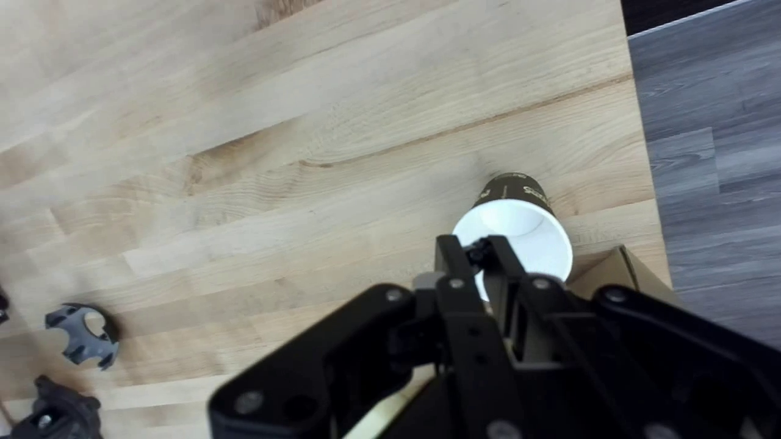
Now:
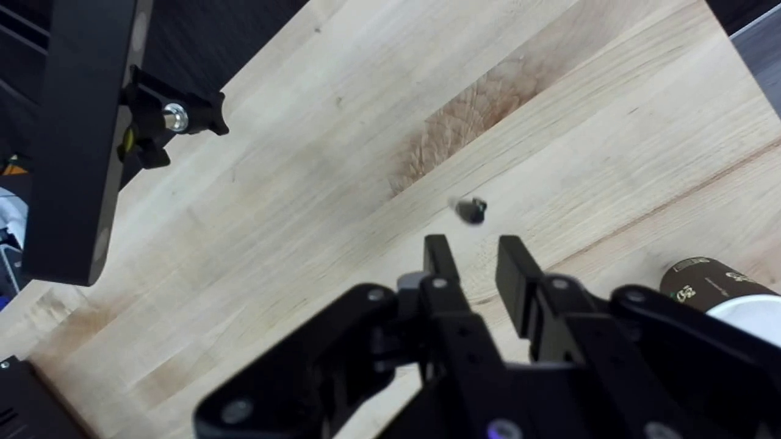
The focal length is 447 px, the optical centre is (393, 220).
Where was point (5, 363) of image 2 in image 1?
out of view
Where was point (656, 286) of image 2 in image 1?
[479, 192]
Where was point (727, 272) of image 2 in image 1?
[528, 187]
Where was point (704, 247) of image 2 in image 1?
[529, 165]
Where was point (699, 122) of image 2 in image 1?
[559, 35]
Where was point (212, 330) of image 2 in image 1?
[62, 125]
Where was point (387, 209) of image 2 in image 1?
[250, 42]
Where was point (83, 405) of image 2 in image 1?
out of view
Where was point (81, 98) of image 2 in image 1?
out of view
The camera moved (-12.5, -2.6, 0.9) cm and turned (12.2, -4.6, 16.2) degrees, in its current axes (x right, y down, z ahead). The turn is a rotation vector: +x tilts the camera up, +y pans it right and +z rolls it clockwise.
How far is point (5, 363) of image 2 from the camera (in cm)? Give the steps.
Match in image 1: out of view, so can't triangulate
Depth ≈ 64.6 cm
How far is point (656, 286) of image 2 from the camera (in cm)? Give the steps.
Match in image 1: (479, 192)
Lens distortion: small
Without the rotation = (479, 192) rotated by (-12.2, 4.6, -16.2) degrees = (519, 258)
Parallax in x = 519 - 656 = -137 px
Pixels from centre = 519 - 393 = 126 px
Depth = (focal length * move right - pixels from centre * move ahead) / parallax = (447 * (-12.5) - 126 * 0.9) / (-137) = (-5587.5 - 113.4) / (-137) = -5700.9 / (-137) = 41.6 cm
